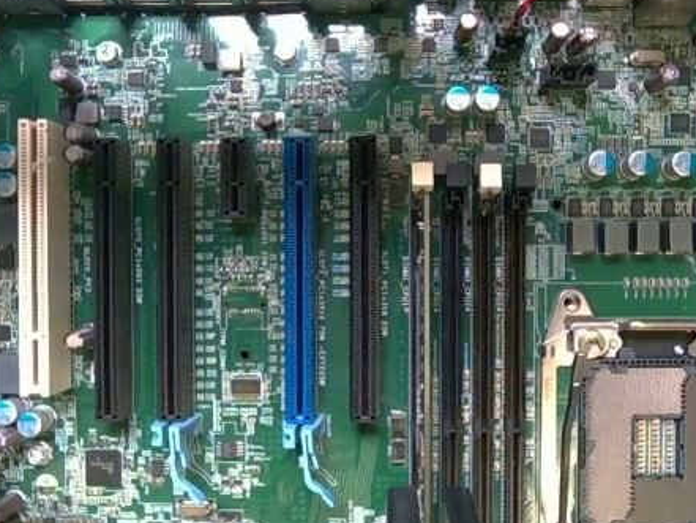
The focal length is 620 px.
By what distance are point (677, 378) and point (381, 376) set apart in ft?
0.319

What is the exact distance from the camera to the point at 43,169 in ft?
0.642

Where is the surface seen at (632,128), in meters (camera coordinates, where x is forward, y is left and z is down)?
(0.199, -0.093, -0.044)

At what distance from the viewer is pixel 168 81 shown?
0.687ft

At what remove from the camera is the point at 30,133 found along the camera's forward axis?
19.5 centimetres

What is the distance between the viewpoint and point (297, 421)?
0.195 meters

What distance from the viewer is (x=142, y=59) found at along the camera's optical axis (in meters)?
0.210

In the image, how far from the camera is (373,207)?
20.0 cm

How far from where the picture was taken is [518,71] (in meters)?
0.202

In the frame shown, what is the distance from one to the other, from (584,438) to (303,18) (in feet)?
0.545

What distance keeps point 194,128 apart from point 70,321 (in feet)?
0.247

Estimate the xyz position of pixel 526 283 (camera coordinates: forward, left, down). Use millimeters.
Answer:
(201, -59, 7)

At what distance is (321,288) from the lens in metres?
0.205

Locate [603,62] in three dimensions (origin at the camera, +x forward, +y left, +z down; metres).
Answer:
(0.200, -0.084, -0.065)

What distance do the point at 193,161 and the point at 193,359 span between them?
6.5 cm

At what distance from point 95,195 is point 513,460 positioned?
0.520 ft

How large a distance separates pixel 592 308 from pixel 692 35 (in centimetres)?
9.6

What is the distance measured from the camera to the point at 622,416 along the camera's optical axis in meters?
0.197
